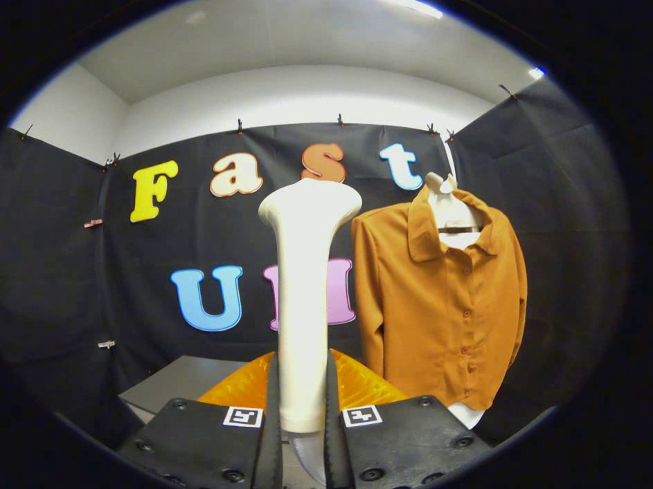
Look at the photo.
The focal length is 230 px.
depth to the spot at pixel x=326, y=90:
108.1 cm
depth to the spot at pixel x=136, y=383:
59.1 cm
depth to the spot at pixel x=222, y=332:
78.6 cm
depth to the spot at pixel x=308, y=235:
14.8 cm
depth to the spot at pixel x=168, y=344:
72.0 cm
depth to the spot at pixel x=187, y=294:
77.2 cm
